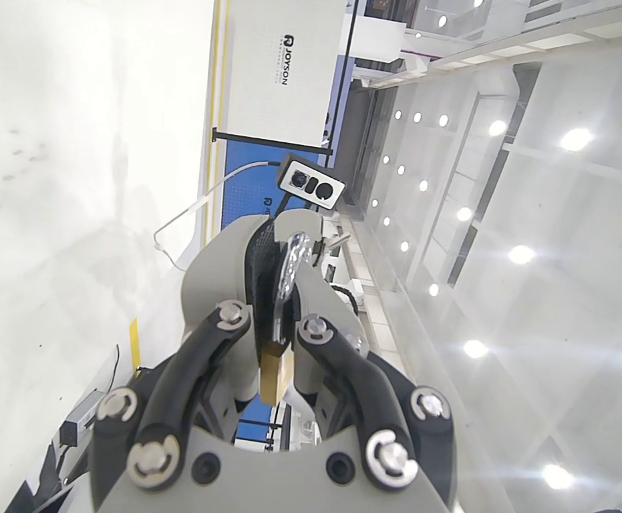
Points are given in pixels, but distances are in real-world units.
Question: How distant is the spot at pixel (381, 219) from the spot at pixel (548, 439)?
Answer: 4.99 metres

Question: Please compute the straight-line distance between the spot at pixel (471, 312) and the spot at pixel (236, 113).
Answer: 4.63 metres

Question: For this image, is the camera closer to the spot at pixel (236, 113) or not, when compared with the spot at pixel (11, 167)? Yes or no?
Answer: no

Question: In terms of depth, which comes first from the camera: the spot at pixel (381, 219) or the spot at pixel (471, 312)?
Answer: the spot at pixel (471, 312)

Question: Please identify which of the spot at pixel (429, 238) and the spot at pixel (490, 168) is nearest the camera.
Answer: the spot at pixel (490, 168)

Question: Measure the spot at pixel (429, 238) to the spot at pixel (490, 168), straight line.
Answer: 1.68 metres

